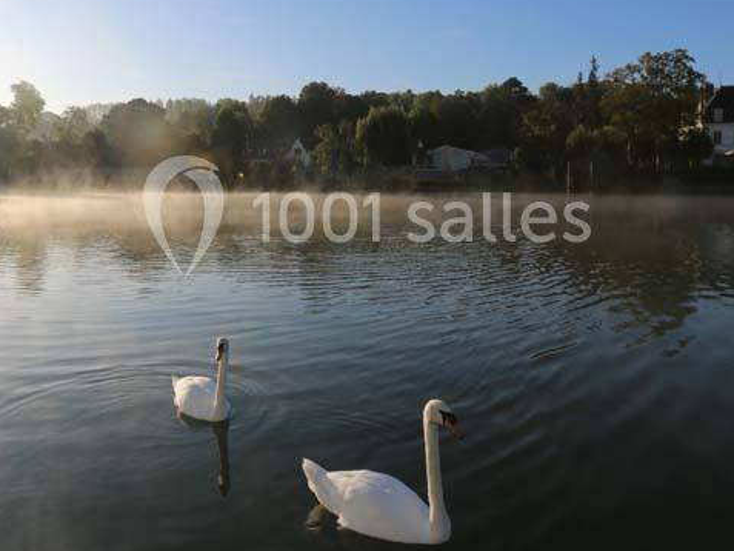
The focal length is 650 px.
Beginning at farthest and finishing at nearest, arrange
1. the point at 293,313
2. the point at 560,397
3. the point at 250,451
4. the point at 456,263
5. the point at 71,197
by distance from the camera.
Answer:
the point at 71,197 → the point at 456,263 → the point at 293,313 → the point at 560,397 → the point at 250,451

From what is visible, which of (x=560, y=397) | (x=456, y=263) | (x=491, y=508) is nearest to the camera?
(x=491, y=508)

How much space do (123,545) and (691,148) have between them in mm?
78360

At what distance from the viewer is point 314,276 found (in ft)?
69.5

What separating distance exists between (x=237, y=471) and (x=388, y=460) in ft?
5.93

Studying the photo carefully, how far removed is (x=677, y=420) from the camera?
372 inches

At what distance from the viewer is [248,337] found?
13.8 m

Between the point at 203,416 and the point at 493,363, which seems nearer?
the point at 203,416

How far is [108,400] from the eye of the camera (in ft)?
33.4

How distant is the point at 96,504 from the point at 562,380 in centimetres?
734

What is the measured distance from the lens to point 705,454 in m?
8.42

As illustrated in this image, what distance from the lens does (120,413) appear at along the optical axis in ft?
31.8

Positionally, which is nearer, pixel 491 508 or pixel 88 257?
pixel 491 508

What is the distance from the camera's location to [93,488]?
7425mm

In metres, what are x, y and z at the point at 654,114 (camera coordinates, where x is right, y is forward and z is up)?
(32.04, 70.74, 17.95)

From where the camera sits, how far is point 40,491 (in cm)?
737

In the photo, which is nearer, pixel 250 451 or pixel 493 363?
pixel 250 451

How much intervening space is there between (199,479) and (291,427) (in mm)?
1699

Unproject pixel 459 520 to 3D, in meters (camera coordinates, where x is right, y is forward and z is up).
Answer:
(0.94, 6.86, -2.48)

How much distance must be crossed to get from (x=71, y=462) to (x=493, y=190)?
238ft

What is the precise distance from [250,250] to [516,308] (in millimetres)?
14455

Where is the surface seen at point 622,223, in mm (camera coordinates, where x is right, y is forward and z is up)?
(15355, 38795, 3150)

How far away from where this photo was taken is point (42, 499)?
284 inches
